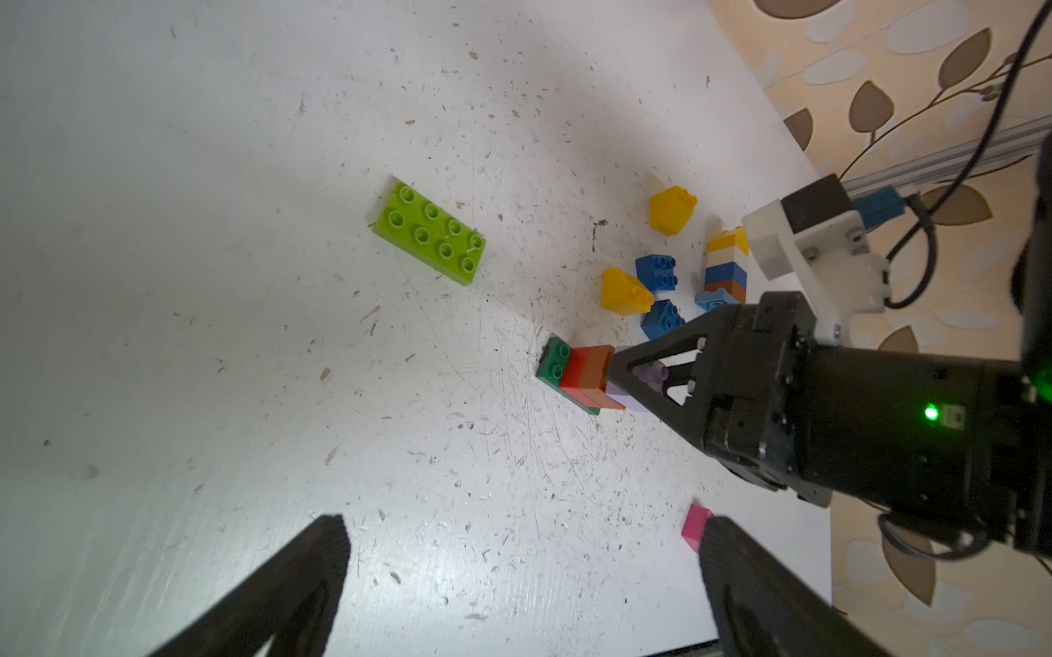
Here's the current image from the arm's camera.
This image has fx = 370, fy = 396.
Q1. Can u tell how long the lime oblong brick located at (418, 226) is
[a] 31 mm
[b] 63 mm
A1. [b]

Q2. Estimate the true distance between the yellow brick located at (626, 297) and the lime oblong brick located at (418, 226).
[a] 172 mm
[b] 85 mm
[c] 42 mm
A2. [a]

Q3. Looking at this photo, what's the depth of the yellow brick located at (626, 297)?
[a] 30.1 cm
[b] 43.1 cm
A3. [a]

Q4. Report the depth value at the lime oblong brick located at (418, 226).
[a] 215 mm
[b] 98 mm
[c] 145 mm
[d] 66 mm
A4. [a]

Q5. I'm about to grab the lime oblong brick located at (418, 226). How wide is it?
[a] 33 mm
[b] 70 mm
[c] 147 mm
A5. [a]

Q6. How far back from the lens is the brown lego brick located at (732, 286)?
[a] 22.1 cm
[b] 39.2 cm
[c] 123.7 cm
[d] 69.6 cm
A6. [b]

